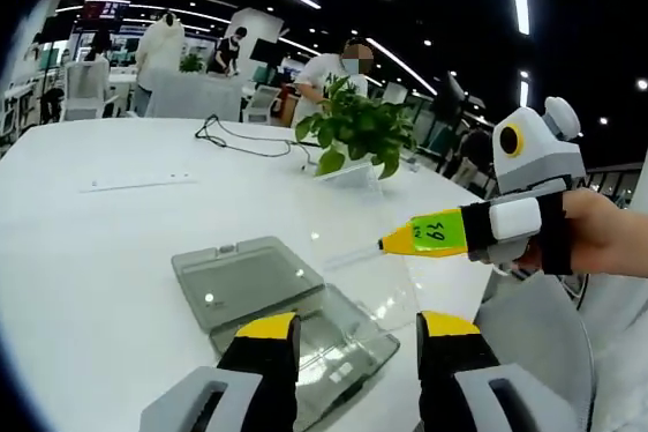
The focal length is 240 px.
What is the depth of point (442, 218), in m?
0.127
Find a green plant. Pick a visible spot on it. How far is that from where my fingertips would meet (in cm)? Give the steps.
Where the fingertips would meet: at (362, 321), depth ≈ 11.6 cm
Green plant: at (375, 127), depth ≈ 61.5 cm
Forward = object depth - fingertip depth = 61.5 - 11.6 = 49.9 cm
Right of the fingertips ≈ 4.8 cm
Down from the fingertips ≈ -27.0 cm
Total distance = √(forward² + right² + down²) = √(49.9² + 4.8² + (-27.0)²) = 56.9 cm
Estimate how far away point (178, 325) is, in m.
0.182
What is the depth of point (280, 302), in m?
0.228
